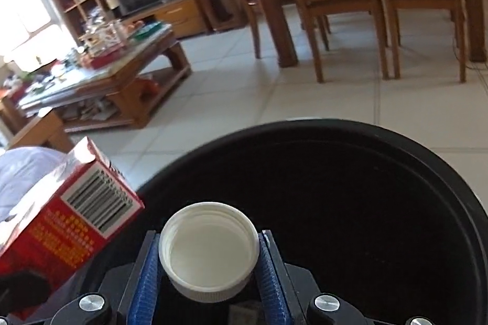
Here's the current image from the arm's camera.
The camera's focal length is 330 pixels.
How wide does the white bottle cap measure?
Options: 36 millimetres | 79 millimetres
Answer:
36 millimetres
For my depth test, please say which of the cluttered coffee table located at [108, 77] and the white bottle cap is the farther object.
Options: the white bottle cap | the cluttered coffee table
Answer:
the cluttered coffee table
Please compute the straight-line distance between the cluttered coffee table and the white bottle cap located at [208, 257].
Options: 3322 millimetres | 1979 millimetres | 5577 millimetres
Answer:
1979 millimetres
